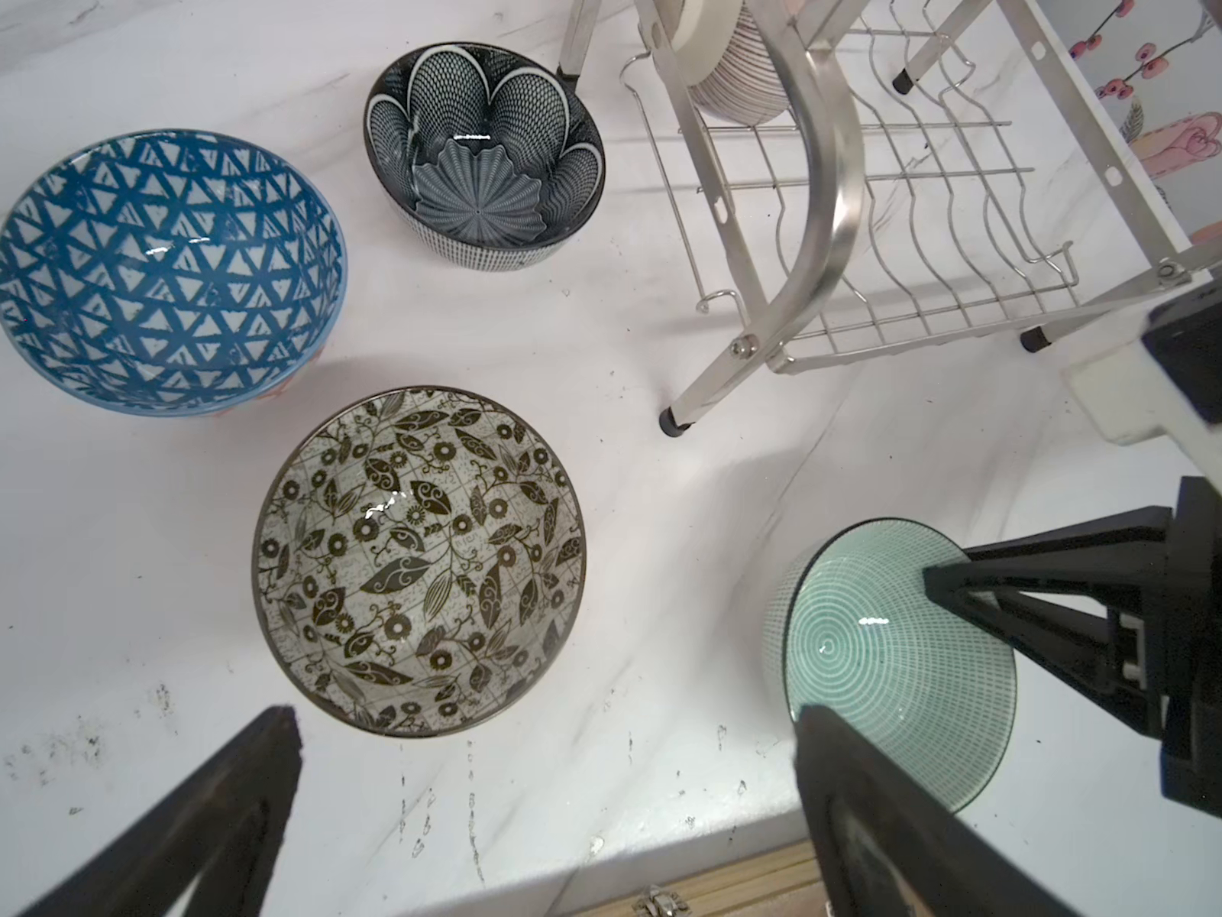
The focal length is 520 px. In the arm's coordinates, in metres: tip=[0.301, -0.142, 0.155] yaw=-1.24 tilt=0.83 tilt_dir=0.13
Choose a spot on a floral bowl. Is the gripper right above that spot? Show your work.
Floral bowl: pixel (418, 560)
Going straight down, the gripper lands at: (486, 693)
Error right in the picture ≈ -0.028 m
Error up in the picture ≈ 0.049 m
Picture right, in the arm's axes = (cos(yaw), sin(yaw)) = (cos(-1.24), sin(-1.24)) = (0.325, -0.946)
Picture up, in the arm's axes = (-sin(yaw), cos(yaw)) = (0.946, 0.325)
Move = error right × picture right + error up × picture up = -0.028 × (0.325, -0.946) + 0.049 × (0.946, 0.325) = (0.037, 0.042) m
New position = tip + move = (0.301, -0.142) + (0.037, 0.042) = (0.338, -0.100) m
Distance to move = √(0.037² + 0.042²) = 0.056 m
Lined up (within 0.02 m)? 0.056 ≥ 0.02, so no
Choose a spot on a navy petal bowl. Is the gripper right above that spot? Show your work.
Navy petal bowl: pixel (485, 153)
Going straight down, the gripper lands at: (486, 693)
Error right in the picture ≈ -0.006 m
Error up in the picture ≈ 0.258 m
Picture right, in the arm's axes = (cos(yaw), sin(yaw)) = (cos(-1.24), sin(-1.24)) = (0.325, -0.946)
Picture up, in the arm's axes = (-sin(yaw), cos(yaw)) = (0.946, 0.325)
Move = error right × picture right + error up × picture up = -0.006 × (0.325, -0.946) + 0.258 × (0.946, 0.325) = (0.242, 0.090) m
New position = tip + move = (0.301, -0.142) + (0.242, 0.090) = (0.543, -0.052) m
Distance to move = √(0.242² + 0.090²) = 0.258 m
Lined up (within 0.02 m)? 0.258 ≥ 0.02, so no
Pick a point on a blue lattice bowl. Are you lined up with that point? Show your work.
Blue lattice bowl: pixel (169, 270)
Going straight down, the gripper lands at: (486, 693)
Error right in the picture ≈ -0.147 m
Error up in the picture ≈ 0.167 m
Picture right, in the arm's axes = (cos(yaw), sin(yaw)) = (cos(-1.24), sin(-1.24)) = (0.325, -0.946)
Picture up, in the arm's axes = (-sin(yaw), cos(yaw)) = (0.946, 0.325)
Move = error right × picture right + error up × picture up = -0.147 × (0.325, -0.946) + 0.167 × (0.946, 0.325) = (0.110, 0.193) m
New position = tip + move = (0.301, -0.142) + (0.110, 0.193) = (0.411, 0.051) m
Distance to move = √(0.110² + 0.193²) = 0.222 m
Lined up (within 0.02 m)? 0.222 ≥ 0.02, so no
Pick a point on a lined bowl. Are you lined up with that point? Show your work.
Lined bowl: pixel (736, 86)
Going straight down, the gripper lands at: (486, 693)
Error right in the picture ≈ 0.111 m
Error up in the picture ≈ 0.257 m
Picture right, in the arm's axes = (cos(yaw), sin(yaw)) = (cos(-1.24), sin(-1.24)) = (0.325, -0.946)
Picture up, in the arm's axes = (-sin(yaw), cos(yaw)) = (0.946, 0.325)
Move = error right × picture right + error up × picture up = 0.111 × (0.325, -0.946) + 0.257 × (0.946, 0.325) = (0.279, -0.021) m
New position = tip + move = (0.301, -0.142) + (0.279, -0.021) = (0.580, -0.163) m
Distance to move = √(0.279² + (-0.021)²) = 0.280 m
Lined up (within 0.02 m)? 0.280 ≥ 0.02, so no
